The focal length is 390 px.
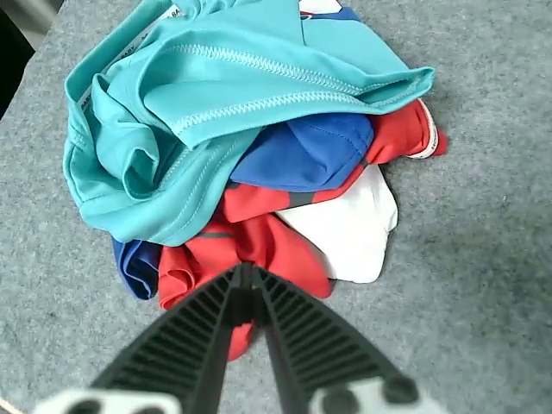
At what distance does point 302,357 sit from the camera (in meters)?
0.088

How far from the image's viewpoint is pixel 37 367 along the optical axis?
315 millimetres

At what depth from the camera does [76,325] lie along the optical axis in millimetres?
315

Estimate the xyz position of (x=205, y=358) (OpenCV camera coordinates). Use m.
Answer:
(-0.016, 0.034, 0.088)

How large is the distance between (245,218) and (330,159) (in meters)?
0.060

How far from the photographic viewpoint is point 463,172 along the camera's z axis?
27.3 centimetres

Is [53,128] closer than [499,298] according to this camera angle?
No

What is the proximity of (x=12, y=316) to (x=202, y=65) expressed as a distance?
275 mm

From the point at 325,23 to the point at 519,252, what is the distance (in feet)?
0.628

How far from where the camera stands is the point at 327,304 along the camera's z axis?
0.903 ft

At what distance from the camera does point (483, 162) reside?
0.272m

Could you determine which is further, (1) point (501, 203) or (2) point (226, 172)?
(1) point (501, 203)

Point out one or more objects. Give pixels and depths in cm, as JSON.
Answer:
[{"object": "teal shirt", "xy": [199, 96], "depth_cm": 20.7}]

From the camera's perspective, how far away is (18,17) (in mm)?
1106

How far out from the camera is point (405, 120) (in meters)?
0.239

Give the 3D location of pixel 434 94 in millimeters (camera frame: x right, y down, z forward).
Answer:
(119, -84, 290)

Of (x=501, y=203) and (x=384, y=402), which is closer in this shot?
(x=384, y=402)

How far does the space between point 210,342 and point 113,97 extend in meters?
0.202
